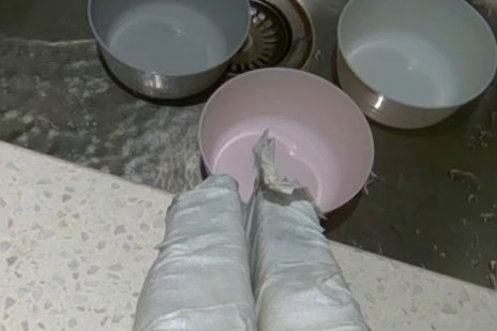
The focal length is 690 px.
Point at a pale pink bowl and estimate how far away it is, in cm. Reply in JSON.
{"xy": [283, 101], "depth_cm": 52.7}
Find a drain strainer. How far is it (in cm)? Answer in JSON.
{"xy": [279, 42], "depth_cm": 57.7}
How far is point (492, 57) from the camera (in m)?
0.529
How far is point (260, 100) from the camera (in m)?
0.529
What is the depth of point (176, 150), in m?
0.528
